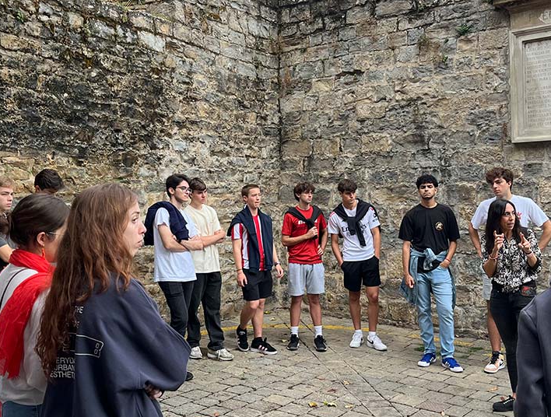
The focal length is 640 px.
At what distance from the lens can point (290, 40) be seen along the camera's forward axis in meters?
8.87

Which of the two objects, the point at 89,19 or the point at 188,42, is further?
the point at 188,42

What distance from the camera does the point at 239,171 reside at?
846cm

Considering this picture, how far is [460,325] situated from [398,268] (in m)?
1.02

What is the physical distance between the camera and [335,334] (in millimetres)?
7447

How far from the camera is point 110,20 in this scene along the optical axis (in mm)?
6811

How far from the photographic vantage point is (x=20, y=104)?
591 cm

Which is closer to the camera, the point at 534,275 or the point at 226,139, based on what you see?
the point at 534,275

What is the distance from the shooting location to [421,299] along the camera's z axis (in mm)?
6137

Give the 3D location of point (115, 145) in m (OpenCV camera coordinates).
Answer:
(-1.70, -0.67, 6.87)

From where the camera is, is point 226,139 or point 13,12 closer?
point 13,12

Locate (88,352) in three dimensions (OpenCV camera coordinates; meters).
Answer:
(-0.58, 0.45, 2.01)

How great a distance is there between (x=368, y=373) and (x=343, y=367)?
0.93 feet

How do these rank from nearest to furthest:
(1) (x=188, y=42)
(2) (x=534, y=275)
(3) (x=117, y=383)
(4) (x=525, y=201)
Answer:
1. (3) (x=117, y=383)
2. (2) (x=534, y=275)
3. (4) (x=525, y=201)
4. (1) (x=188, y=42)

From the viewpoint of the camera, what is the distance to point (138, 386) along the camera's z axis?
6.57 feet

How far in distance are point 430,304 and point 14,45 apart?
4587 millimetres

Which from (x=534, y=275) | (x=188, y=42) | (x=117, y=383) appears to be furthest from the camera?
(x=188, y=42)

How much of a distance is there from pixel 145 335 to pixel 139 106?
5413mm

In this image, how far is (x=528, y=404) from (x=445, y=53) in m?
6.01

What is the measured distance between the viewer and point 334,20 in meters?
8.36

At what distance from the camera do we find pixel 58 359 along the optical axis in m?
2.12

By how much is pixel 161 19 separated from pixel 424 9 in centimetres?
312

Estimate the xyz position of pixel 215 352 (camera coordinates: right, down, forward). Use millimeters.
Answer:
(-592, 1443, 6427)
